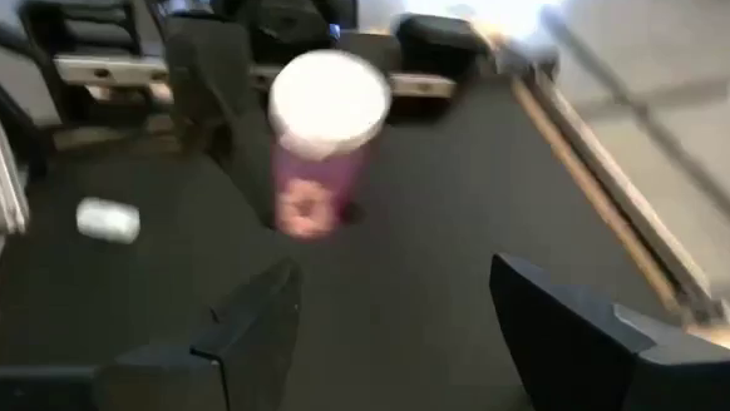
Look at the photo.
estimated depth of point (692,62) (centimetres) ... 200
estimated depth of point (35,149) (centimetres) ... 56
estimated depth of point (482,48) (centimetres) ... 19
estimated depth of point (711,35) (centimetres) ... 213
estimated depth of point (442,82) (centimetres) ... 20
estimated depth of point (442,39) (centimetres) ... 18
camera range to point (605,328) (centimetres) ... 7
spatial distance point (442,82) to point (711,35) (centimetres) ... 278
